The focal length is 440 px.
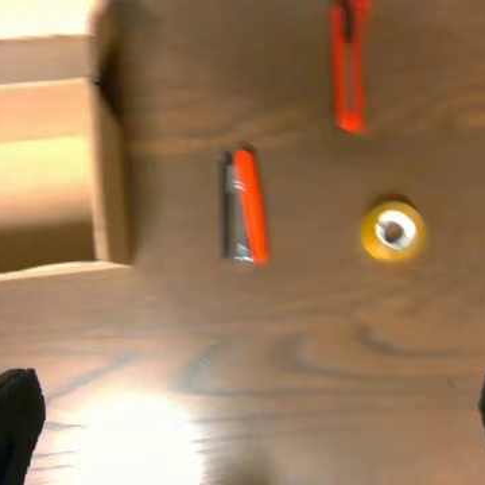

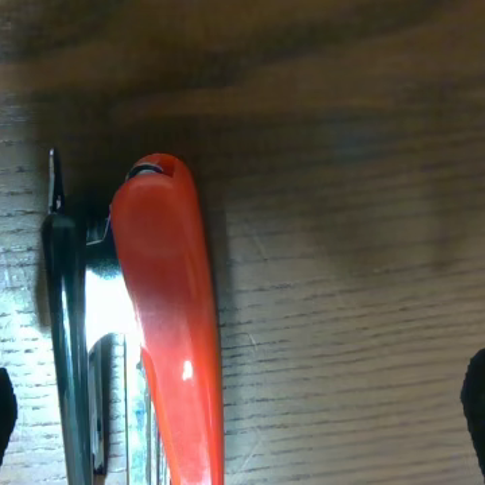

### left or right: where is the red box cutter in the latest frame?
left

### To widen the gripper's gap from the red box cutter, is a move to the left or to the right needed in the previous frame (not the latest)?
left

